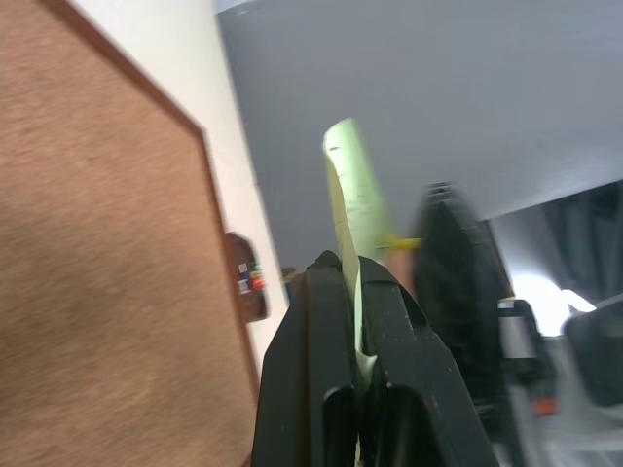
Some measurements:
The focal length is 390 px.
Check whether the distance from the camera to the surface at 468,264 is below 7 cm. No.
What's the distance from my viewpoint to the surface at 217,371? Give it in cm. 25.4 cm.
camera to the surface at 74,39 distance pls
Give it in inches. 7.8 in.
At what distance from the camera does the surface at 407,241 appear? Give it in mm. 133 mm.
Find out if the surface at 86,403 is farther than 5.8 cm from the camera Yes.
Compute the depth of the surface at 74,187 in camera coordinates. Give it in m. 0.168 m.
